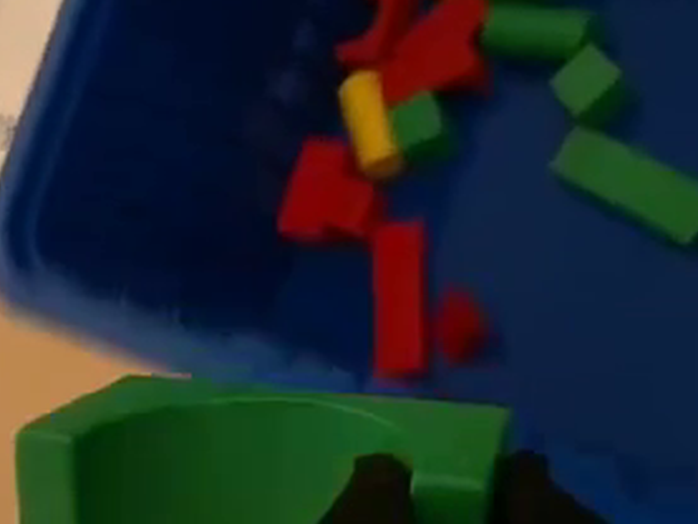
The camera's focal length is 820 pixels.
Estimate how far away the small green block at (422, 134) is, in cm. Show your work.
True size ~ 3.7 cm
Endpoints: (410, 98), (430, 157)
Apparent size = sqrt((430 - 410)**2 + (157 - 98)**2) = 62 px
Depth = focal length * true size / apparent size = 820 * 3.7 / 62 = 48.9 cm
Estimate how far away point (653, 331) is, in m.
0.424
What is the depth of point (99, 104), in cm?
39.3
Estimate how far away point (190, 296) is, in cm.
46.6
